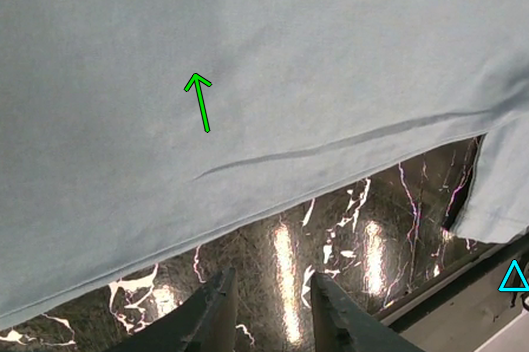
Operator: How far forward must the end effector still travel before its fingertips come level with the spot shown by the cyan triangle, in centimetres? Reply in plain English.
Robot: The spot shown by the cyan triangle: 19.5cm.
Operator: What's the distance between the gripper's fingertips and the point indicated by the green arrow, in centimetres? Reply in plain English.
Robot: I'd put it at 9.6cm.
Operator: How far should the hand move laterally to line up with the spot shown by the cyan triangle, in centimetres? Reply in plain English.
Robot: About 25.5cm to the right, I think.
